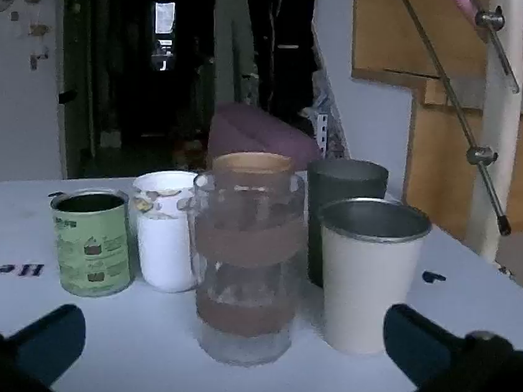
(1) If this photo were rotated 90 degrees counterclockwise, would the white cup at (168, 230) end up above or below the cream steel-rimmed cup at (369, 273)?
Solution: below
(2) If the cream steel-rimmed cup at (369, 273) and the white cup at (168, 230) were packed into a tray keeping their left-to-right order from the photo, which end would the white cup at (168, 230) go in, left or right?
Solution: left
